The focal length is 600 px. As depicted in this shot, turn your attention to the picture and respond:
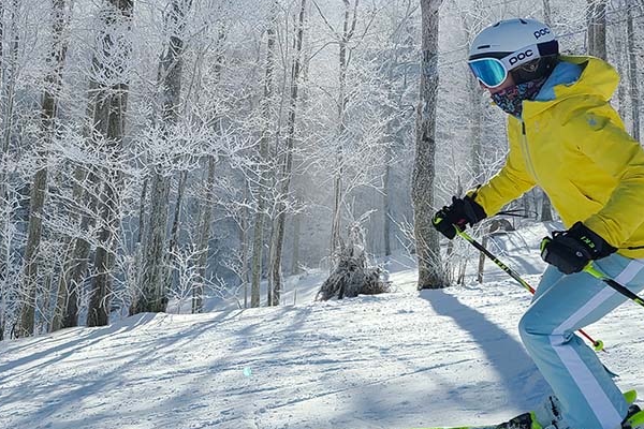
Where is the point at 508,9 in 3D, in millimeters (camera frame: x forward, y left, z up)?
(24877, -7789, 8596)

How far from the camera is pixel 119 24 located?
8.96 m

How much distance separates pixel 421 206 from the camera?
9390 mm

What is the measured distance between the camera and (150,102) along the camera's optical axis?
10.1 meters

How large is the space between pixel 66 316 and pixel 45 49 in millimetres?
4651

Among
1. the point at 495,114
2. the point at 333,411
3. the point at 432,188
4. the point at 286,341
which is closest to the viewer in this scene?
the point at 333,411

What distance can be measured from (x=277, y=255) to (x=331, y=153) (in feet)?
11.5

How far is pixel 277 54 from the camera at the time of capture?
1660 centimetres

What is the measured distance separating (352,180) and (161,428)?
43.6 ft

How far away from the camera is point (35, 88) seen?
1232cm

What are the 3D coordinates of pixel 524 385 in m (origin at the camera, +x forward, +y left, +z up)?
(3.48, -1.19, -1.00)

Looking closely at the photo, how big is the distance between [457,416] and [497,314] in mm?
2852

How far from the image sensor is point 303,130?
17842 millimetres

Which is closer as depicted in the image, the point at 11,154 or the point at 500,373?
the point at 500,373

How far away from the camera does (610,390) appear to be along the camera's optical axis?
235 cm

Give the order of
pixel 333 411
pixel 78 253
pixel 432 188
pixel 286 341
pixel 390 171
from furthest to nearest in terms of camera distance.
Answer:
pixel 390 171
pixel 78 253
pixel 432 188
pixel 286 341
pixel 333 411

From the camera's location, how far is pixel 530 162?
2711 mm

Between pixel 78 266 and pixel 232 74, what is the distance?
377 inches

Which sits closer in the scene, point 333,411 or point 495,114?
point 333,411

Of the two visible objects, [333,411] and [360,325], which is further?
[360,325]

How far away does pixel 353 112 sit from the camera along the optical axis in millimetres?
18764

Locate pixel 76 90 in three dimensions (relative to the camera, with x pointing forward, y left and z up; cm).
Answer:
(1823, 746, 377)

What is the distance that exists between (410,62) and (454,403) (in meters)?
25.1
